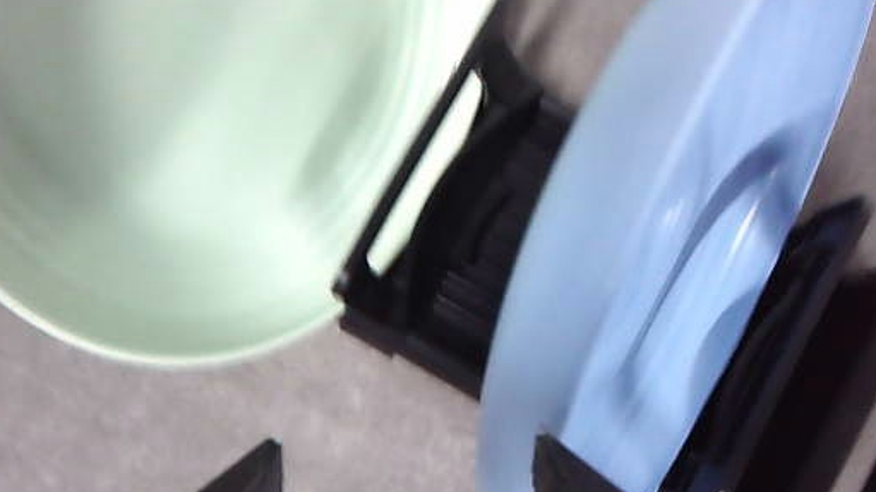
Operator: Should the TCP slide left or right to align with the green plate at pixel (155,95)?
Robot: Left.
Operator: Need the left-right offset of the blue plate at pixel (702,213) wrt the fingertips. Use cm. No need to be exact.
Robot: 9 cm to the right.
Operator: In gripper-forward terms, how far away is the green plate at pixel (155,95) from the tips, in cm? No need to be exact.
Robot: 12 cm.
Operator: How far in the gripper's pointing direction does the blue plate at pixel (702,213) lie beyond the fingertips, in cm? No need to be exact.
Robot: 13 cm.
